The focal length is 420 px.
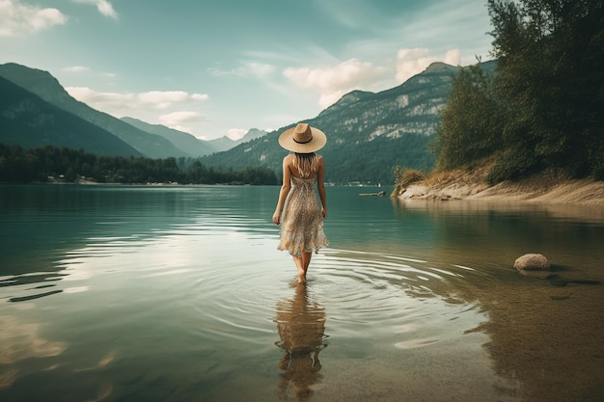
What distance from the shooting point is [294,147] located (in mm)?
9047

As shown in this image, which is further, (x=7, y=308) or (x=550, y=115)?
(x=550, y=115)

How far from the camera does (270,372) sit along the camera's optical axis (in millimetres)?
4488

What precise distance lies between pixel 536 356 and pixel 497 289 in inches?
155

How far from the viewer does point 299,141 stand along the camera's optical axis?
29.8ft

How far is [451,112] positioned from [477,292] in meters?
56.4

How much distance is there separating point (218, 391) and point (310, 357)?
1262 mm

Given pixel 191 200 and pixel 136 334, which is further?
pixel 191 200

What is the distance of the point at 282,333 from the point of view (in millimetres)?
5816

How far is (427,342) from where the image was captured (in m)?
5.41

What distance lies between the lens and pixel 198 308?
720 centimetres

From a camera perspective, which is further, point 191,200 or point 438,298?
point 191,200

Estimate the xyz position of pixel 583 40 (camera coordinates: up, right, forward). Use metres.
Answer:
(14.34, 25.03, 37.16)

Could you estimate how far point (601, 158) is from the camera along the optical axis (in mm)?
34375

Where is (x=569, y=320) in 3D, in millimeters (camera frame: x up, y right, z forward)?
(-1819, 4070, 6348)

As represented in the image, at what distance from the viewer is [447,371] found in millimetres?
4492

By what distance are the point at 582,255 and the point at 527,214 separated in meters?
18.4

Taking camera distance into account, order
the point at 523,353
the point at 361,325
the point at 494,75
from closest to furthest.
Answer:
the point at 523,353
the point at 361,325
the point at 494,75

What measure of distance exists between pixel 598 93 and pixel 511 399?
41.5 m

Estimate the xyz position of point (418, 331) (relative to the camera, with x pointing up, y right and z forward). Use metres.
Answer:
(-1.84, 1.64, 5.89)

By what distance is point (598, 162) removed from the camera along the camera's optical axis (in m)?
34.8

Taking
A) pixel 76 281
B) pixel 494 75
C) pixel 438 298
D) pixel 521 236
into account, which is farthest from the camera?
pixel 494 75

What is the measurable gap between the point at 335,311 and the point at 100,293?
473 cm
